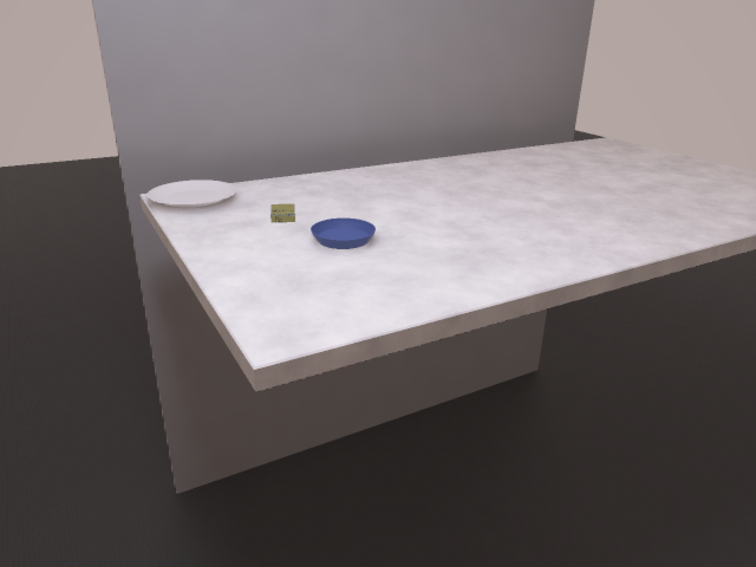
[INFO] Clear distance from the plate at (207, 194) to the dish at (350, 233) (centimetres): 21.3
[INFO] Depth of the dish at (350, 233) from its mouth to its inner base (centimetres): 1.4
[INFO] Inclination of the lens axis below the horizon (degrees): 25
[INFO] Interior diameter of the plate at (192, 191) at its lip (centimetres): 15.1
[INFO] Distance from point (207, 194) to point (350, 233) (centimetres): 33.5
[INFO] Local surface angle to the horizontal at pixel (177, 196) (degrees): 2
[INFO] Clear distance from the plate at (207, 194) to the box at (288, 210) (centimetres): 8.5
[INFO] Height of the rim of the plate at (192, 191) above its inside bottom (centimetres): 1.2
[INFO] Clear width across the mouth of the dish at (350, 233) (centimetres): 9.4
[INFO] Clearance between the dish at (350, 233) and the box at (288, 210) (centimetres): 6.4
